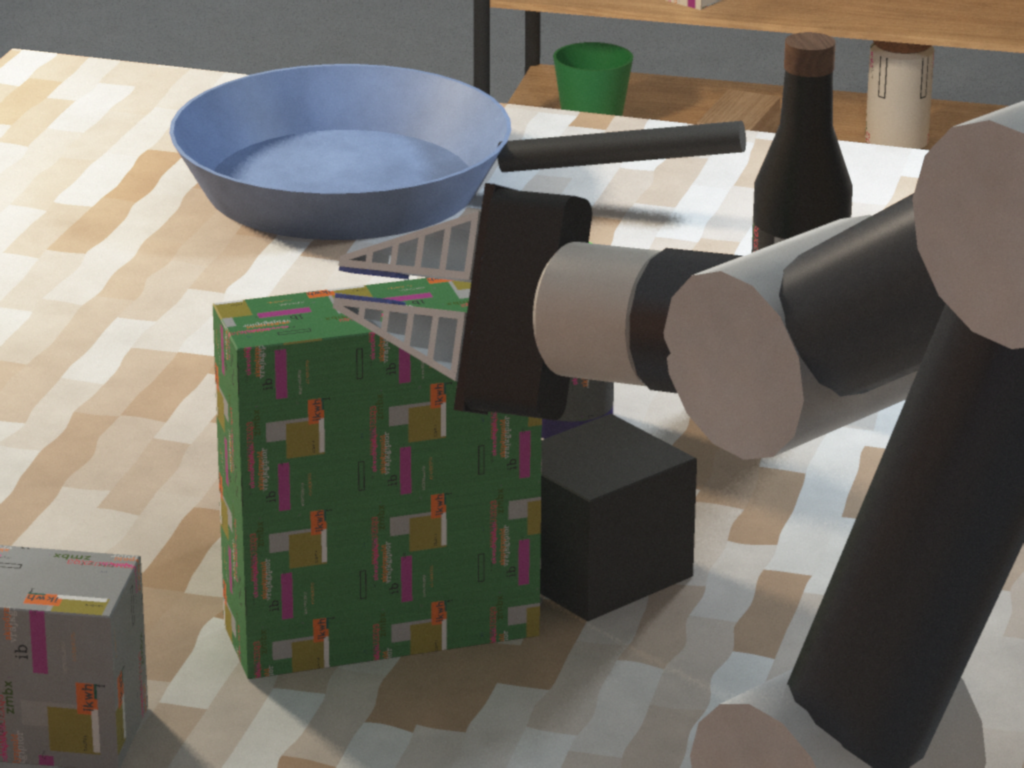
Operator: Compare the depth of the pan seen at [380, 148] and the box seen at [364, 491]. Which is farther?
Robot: The pan.
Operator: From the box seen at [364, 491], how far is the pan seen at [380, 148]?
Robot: About 0.72 metres.
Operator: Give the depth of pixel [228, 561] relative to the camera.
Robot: About 1.83 metres.
